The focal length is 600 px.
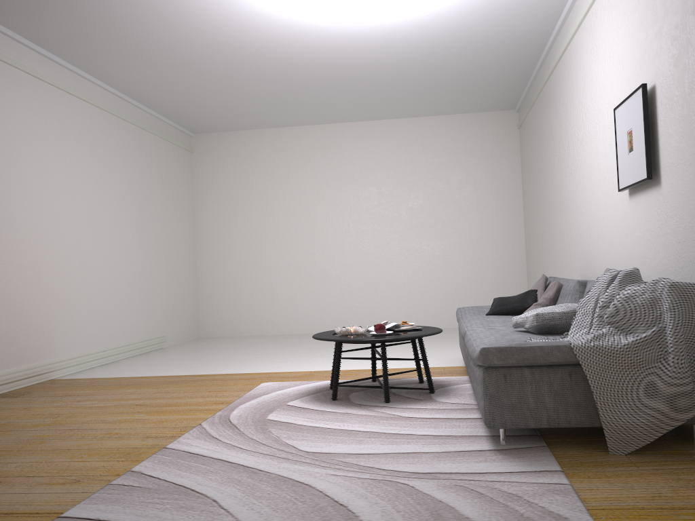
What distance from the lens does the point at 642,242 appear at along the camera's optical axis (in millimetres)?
3909

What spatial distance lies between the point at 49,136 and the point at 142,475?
14.7ft

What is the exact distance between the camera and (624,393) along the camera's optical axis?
2.72 meters

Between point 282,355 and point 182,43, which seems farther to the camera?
point 282,355

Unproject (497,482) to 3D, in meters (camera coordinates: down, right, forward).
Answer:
(0.88, 0.50, 2.40)

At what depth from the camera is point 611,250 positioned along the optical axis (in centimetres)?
461

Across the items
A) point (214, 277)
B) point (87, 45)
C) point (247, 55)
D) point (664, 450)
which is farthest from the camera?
point (214, 277)

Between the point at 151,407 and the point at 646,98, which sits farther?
the point at 151,407

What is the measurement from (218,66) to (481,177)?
4220 mm

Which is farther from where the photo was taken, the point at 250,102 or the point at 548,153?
the point at 250,102

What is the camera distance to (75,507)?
7.74 feet

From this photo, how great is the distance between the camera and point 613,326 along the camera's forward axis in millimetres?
2869

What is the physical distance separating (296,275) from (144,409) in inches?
204

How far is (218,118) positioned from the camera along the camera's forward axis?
865 centimetres

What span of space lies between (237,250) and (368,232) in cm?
208

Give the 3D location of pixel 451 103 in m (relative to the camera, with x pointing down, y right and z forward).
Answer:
(-2.22, 1.12, 8.47)

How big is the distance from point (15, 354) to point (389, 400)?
354 centimetres

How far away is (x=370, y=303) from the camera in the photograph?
361 inches

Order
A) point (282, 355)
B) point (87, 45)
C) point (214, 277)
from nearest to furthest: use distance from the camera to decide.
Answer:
point (87, 45), point (282, 355), point (214, 277)

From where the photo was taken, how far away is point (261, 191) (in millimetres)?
9377

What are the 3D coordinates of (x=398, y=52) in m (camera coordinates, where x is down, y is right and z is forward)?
(-2.22, 0.28, 6.40)

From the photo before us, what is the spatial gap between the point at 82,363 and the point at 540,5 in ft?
18.8

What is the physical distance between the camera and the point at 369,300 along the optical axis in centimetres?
917
